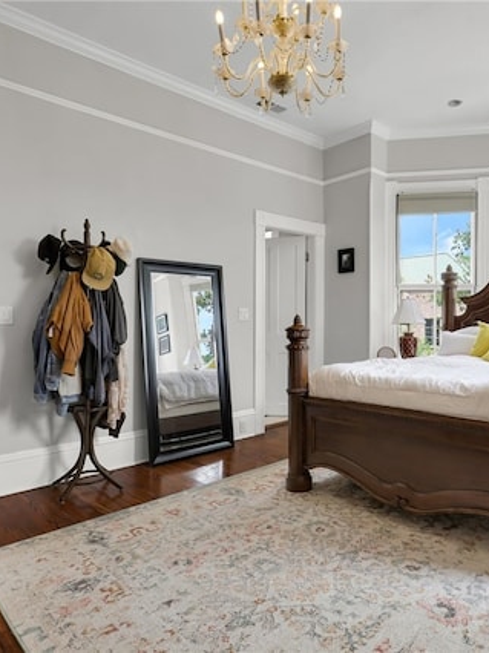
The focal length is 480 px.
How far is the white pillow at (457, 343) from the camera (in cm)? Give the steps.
Endpoints: (439, 343), (474, 343)
Real span: about 30.7 cm
Apparent span = 474 - 439 = 35 px
Depth = focal length * real span / apparent span = 480 * 30.7 / 35 = 421.0 cm
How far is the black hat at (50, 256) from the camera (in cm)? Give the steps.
Endpoints: (55, 236), (47, 273)
Real span: about 25.3 cm
Apparent span = sqrt((55 - 47)^2 + (273 - 236)^2) = 38 px
Depth = focal length * real span / apparent span = 480 * 25.3 / 38 = 319.6 cm
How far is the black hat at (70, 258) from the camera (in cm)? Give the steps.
Endpoints: (72, 240), (72, 271)
Real span: about 20.3 cm
Apparent span = 271 - 240 = 31 px
Depth = focal length * real span / apparent span = 480 * 20.3 / 31 = 314.3 cm
